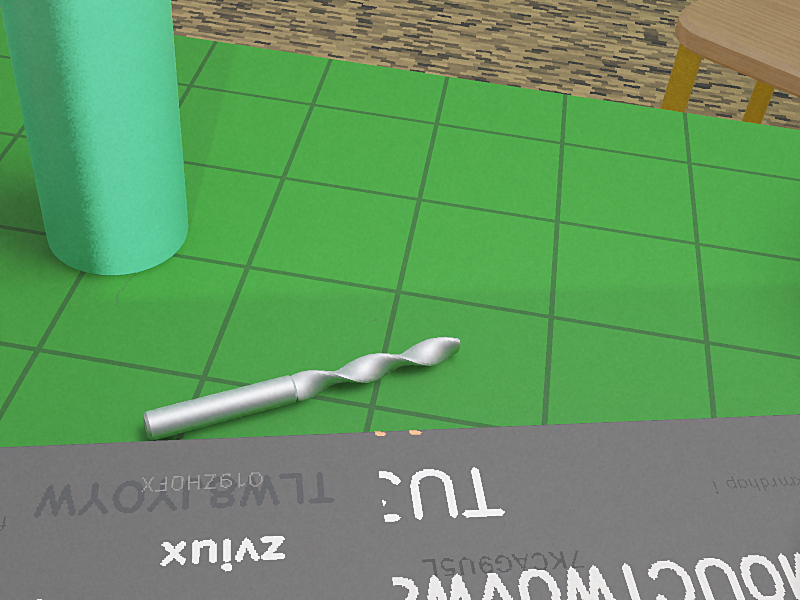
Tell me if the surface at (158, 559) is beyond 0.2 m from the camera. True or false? false
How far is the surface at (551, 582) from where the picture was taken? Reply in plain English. Roughly 0.150 m.
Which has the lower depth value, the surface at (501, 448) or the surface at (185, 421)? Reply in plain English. Closer: the surface at (501, 448)
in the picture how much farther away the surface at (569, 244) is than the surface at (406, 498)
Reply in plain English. My estimate is 0.107 m.
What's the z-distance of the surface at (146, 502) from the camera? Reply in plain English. I'd say 0.154 m.
